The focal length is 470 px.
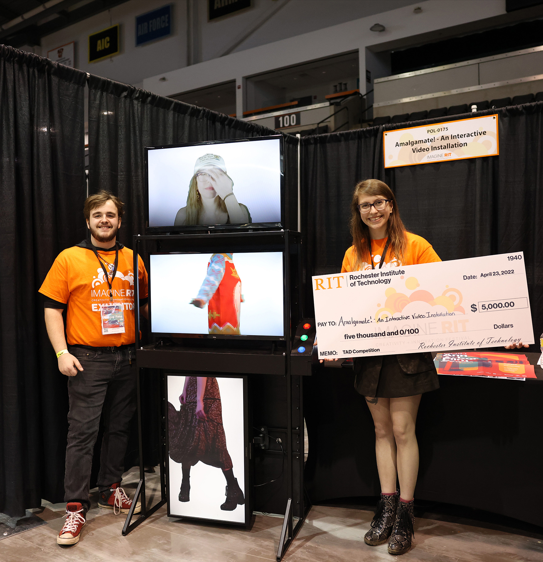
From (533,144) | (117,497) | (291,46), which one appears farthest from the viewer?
(291,46)

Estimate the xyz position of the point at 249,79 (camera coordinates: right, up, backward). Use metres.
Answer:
(-0.42, 3.83, -8.98)

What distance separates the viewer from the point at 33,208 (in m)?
2.39

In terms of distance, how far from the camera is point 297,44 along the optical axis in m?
8.30

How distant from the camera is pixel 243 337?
2.19m

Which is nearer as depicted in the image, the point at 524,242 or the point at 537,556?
the point at 537,556

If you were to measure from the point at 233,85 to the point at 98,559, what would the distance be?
8906 millimetres

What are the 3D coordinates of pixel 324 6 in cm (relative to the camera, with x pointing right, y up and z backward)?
(92, 477, -820)

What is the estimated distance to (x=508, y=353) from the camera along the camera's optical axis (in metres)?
2.51

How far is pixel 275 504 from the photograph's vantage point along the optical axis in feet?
7.98

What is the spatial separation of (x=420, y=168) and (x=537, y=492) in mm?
2087

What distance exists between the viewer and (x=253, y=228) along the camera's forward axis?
224 centimetres

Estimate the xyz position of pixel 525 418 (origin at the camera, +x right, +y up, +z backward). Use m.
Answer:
(1.17, -0.63, -2.18)

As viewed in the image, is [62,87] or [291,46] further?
[291,46]

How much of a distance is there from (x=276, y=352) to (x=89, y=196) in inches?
51.0

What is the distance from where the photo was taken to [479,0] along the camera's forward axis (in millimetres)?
6688

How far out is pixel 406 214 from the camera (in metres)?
3.35

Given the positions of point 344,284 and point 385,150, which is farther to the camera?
point 385,150

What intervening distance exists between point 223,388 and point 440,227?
75.9 inches

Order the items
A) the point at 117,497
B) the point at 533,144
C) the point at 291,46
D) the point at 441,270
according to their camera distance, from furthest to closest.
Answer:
the point at 291,46
the point at 533,144
the point at 117,497
the point at 441,270

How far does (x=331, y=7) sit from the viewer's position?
815 cm

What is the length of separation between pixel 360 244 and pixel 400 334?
0.44 m

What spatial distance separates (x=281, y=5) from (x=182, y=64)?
2.32 meters
